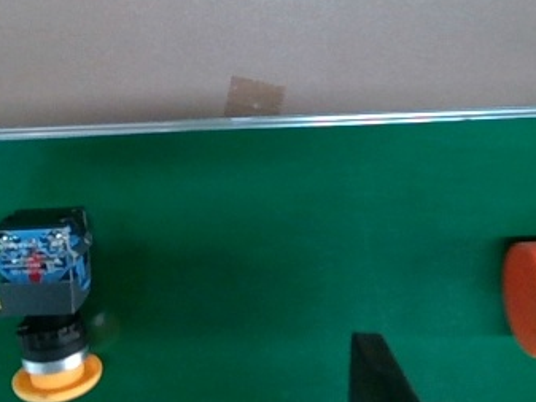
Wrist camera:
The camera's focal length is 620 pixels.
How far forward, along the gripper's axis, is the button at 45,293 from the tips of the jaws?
About 8 cm.
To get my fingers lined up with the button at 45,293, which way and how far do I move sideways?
Something like 6 cm to the left.
